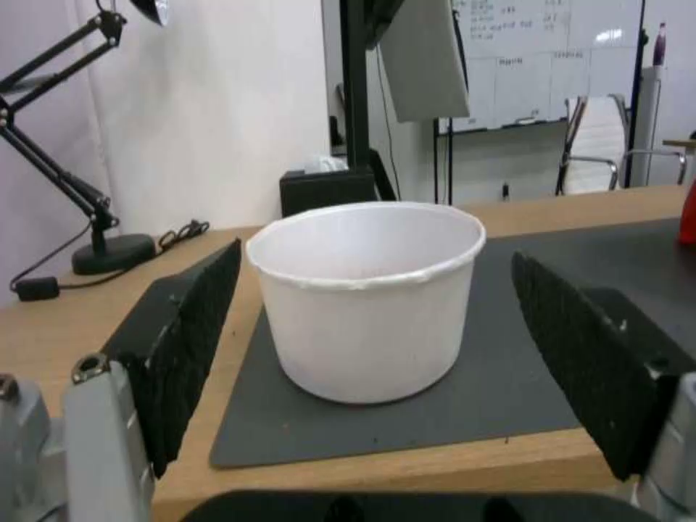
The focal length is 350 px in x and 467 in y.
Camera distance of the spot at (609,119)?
Approximately 2.508 meters
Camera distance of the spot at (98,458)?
Approximately 0.060 meters
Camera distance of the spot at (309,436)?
Approximately 0.284 meters
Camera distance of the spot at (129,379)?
Approximately 0.075 meters
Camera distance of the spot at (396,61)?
Approximately 1.964 meters
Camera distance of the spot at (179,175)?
Approximately 0.859 meters
